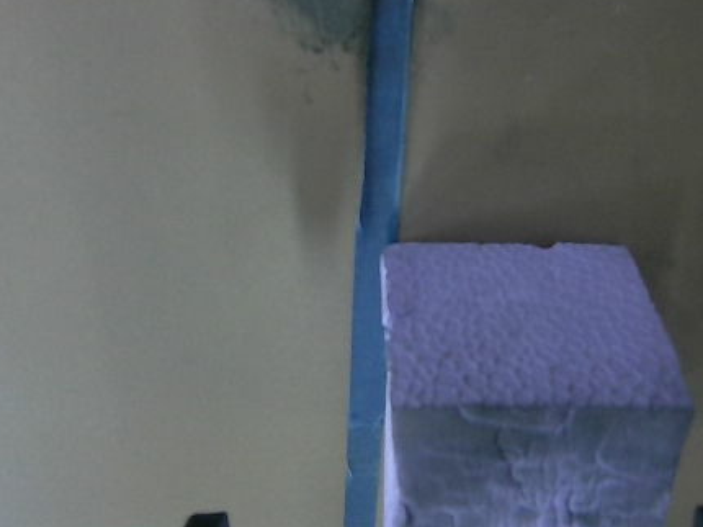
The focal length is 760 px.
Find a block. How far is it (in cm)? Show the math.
Location: (540, 408)
Opposite edges: (387, 433), (688, 431)
Span in pixels = √((688 − 387)² + (433 − 431)²) = 301 px
Actual span ≈ 5.5 cm
Depth = focal length × actual span ÷ span in pixels = 760 × 5.5 ÷ 301 = 13.9 cm
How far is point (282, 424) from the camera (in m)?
0.217
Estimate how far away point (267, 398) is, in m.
0.213
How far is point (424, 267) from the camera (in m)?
0.174
